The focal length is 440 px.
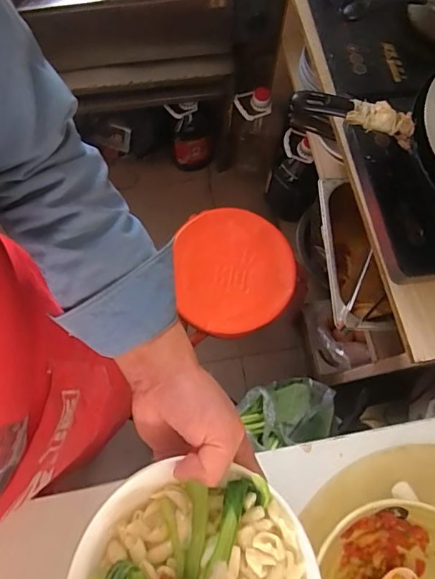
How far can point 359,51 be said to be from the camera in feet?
2.113

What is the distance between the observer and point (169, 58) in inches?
37.90

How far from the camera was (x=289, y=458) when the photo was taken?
1.900 ft

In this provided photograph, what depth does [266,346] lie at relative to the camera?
4.119 feet

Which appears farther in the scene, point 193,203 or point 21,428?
point 193,203

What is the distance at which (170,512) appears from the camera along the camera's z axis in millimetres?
379

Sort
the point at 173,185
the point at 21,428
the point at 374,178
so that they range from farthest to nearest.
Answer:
the point at 173,185, the point at 374,178, the point at 21,428

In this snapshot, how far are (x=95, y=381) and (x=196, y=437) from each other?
25.7 cm

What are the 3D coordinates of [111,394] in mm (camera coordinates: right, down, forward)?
(-134, 122, 600)

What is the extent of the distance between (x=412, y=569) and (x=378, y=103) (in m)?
0.502

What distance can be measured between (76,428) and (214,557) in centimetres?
26.5

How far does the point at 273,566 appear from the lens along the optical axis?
361mm

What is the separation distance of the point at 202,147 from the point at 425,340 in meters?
0.937

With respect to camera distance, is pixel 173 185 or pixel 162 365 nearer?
pixel 162 365

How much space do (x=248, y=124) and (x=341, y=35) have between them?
44.4cm

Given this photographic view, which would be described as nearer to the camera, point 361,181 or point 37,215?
point 37,215

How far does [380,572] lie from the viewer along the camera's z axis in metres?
0.513

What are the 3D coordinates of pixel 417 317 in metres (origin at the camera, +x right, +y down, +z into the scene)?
(0.267, 0.028, 0.612)

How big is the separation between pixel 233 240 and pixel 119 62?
49.9cm

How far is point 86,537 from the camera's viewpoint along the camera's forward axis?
0.367 m

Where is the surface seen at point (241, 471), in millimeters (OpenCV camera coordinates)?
(18, 129, 371)

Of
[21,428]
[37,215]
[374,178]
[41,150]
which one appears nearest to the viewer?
[41,150]

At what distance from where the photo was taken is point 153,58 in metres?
0.962
